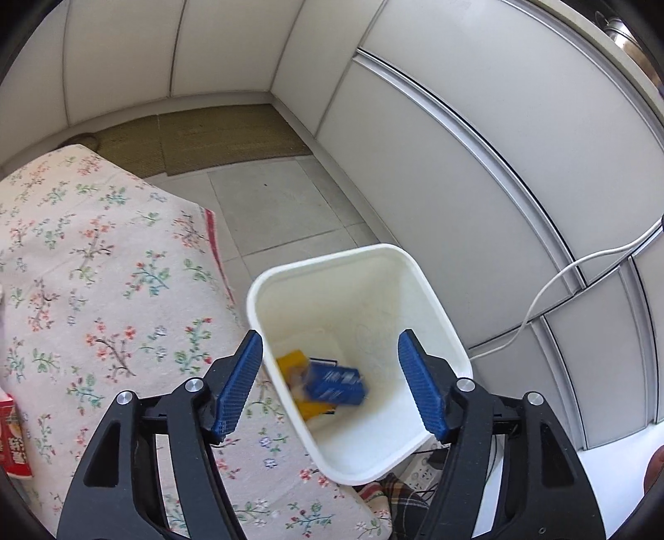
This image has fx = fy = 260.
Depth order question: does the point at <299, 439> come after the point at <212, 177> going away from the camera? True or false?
false
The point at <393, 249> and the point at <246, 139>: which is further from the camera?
the point at <246, 139>
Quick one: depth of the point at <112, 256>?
18.0 cm
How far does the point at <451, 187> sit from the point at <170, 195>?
47.5 cm
